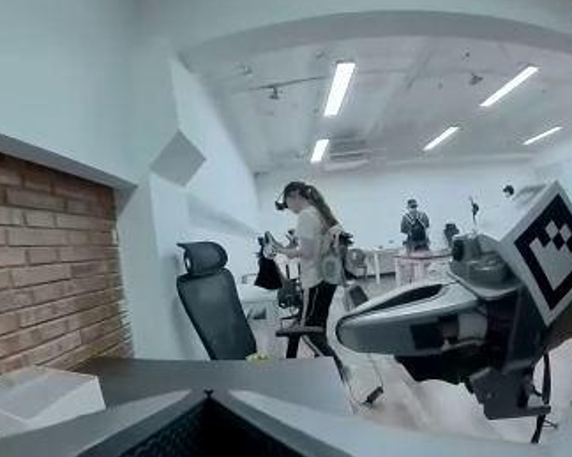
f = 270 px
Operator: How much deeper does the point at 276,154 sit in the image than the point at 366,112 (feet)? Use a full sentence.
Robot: From the camera, the point at 276,154 is more distant than the point at 366,112 by 2.3 ft.
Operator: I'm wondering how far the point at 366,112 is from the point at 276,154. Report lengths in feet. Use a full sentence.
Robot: The vector from the point at 276,154 to the point at 366,112 has a length of 6.0 ft.
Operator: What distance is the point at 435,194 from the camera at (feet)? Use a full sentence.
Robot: Seen from the camera, the point at 435,194 lies at a depth of 17.6 ft.
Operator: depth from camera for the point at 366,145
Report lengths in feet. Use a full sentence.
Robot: In camera coordinates, the point at 366,145 has a depth of 17.8 ft.
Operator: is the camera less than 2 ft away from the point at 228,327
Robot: no
